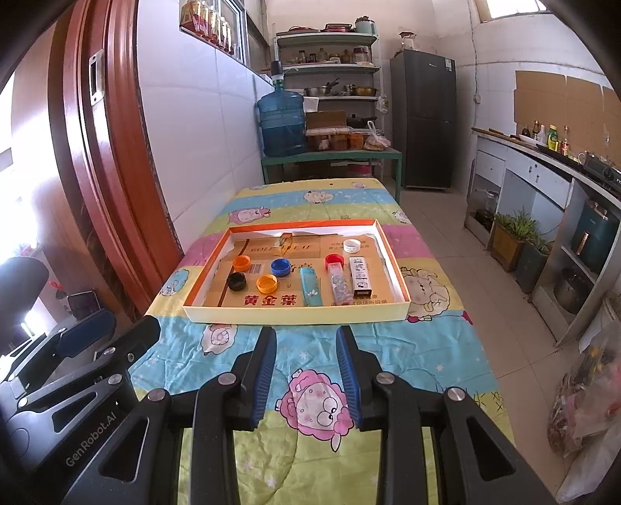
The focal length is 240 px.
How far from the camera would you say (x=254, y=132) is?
107.7 centimetres

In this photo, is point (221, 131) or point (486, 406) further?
point (221, 131)

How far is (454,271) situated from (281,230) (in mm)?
1100

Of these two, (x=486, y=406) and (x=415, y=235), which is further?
(x=415, y=235)

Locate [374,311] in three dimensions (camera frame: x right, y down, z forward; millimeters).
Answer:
(80, 49, 278)

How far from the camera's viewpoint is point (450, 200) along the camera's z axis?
6.398 feet

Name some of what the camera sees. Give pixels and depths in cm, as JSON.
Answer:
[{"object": "colourful cartoon cloth", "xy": [311, 389], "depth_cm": 22.7}, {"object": "shallow cardboard box lid", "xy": [295, 313], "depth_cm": 28.3}]

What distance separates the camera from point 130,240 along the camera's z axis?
1.155 ft

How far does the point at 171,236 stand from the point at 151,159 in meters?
0.17

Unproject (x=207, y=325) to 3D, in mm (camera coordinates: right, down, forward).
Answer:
(-140, 74, 304)

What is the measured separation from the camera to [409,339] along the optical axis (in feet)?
0.86

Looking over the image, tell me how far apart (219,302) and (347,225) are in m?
0.28

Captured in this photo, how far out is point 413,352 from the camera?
0.25 meters

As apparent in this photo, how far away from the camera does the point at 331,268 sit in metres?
0.35

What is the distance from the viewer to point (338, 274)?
1.118 feet

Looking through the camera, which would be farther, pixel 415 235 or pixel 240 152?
pixel 240 152

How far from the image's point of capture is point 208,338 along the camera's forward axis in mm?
285

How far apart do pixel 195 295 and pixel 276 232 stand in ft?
0.69
